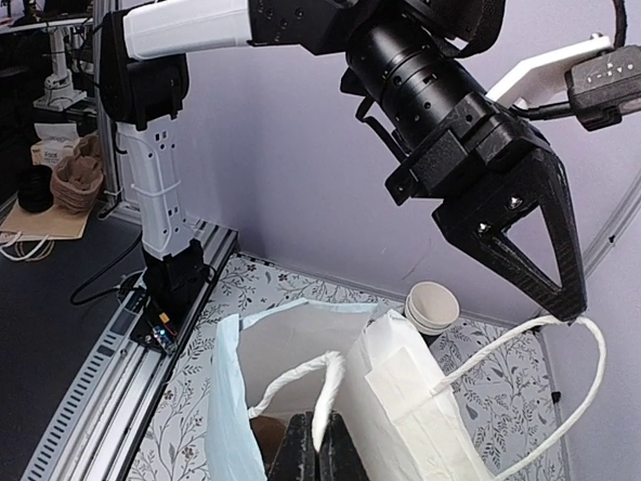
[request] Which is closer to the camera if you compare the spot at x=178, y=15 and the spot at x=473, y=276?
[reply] spot at x=178, y=15
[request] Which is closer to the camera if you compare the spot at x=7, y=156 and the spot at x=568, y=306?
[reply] spot at x=568, y=306
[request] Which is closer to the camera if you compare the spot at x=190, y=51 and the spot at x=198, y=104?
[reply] spot at x=190, y=51
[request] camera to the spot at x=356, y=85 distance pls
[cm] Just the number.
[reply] 23.5
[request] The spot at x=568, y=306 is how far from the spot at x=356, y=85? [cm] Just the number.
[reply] 18.8
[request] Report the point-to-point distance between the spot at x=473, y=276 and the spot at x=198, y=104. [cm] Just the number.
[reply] 64.2
